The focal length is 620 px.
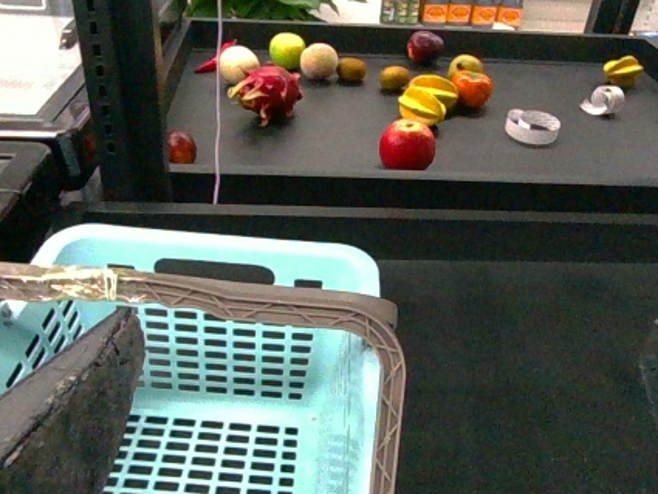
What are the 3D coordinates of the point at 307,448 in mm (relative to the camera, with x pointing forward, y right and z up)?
(602, -21, -193)

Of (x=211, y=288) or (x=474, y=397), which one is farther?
(x=474, y=397)

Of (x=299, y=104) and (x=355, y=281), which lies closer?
(x=355, y=281)

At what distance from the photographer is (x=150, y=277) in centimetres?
31.5

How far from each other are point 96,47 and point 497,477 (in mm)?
624

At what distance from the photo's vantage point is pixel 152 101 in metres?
0.765

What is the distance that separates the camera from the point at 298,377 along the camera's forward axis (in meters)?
0.611

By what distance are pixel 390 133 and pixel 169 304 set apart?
0.778 metres

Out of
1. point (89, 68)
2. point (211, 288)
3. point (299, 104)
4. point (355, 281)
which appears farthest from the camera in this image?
point (299, 104)

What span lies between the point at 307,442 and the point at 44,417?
1.843 ft

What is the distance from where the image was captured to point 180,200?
910mm

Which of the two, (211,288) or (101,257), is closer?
(211,288)

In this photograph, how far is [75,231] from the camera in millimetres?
548

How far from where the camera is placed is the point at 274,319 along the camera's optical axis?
0.313 m

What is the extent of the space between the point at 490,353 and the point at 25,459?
70.6 centimetres

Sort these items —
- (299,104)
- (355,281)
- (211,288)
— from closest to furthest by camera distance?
(211,288) → (355,281) → (299,104)

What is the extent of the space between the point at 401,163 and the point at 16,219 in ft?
1.972

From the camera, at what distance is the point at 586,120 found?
128.2 cm

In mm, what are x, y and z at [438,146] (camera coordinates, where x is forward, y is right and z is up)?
(1148, 205, 189)

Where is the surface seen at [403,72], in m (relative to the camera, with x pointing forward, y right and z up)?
(1.331, 0.162, 0.382)

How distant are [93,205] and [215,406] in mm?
338

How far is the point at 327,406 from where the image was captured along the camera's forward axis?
1.971ft

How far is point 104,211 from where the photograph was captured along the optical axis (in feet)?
2.603
